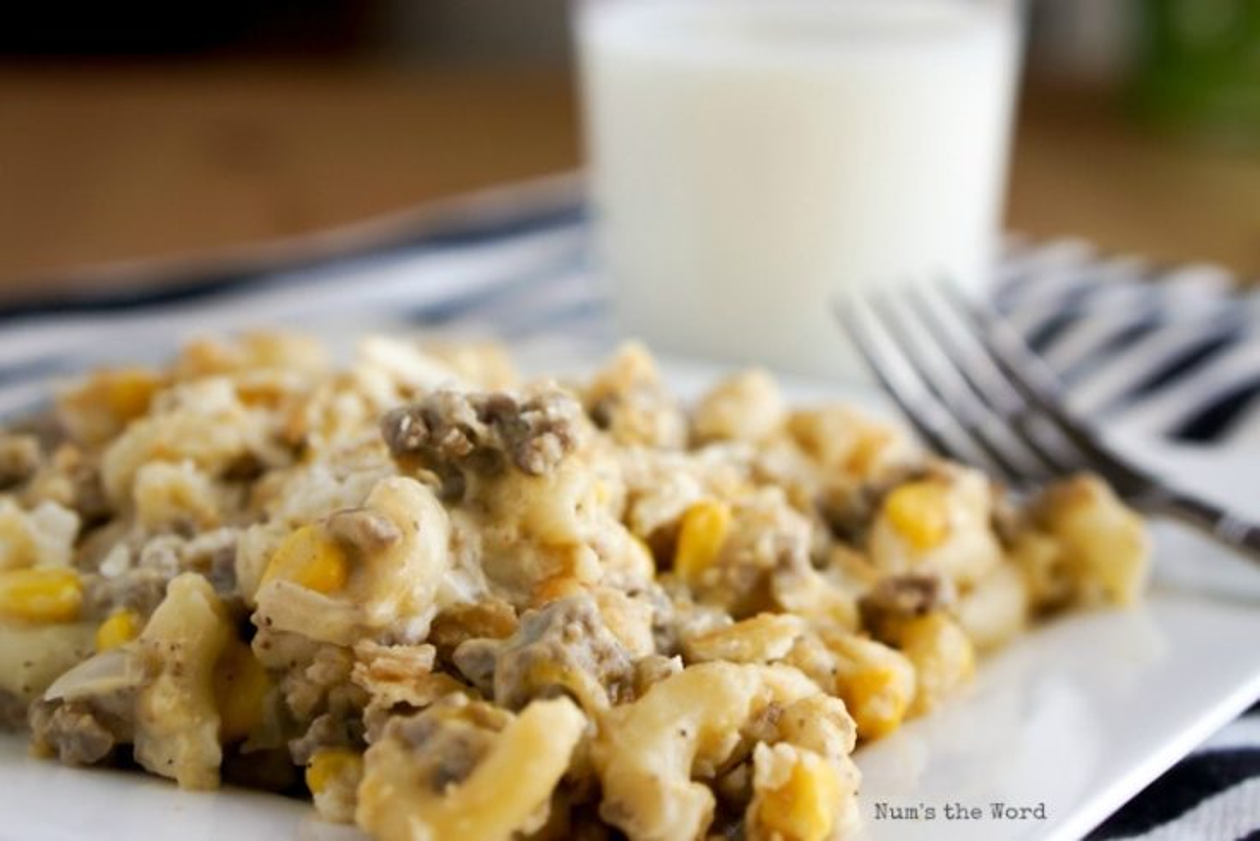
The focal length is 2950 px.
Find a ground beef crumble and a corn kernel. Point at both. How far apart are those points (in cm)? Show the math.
Ground beef crumble: at (484, 434), depth ≈ 30.3 cm
Corn kernel: at (239, 691), depth ≈ 30.5 cm
Gap in the image plane ≈ 3.7 cm
Depth gap = 30.5 − 30.3 = 0.2 cm
Total distance = √(gap in the image plane² + depth gap²) = √(3.7² + 0.2²) = 3.7 cm
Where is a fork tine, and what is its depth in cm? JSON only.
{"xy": [1044, 391], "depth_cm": 40.2}
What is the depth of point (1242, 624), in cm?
33.8
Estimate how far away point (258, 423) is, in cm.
34.8
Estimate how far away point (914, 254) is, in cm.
51.0
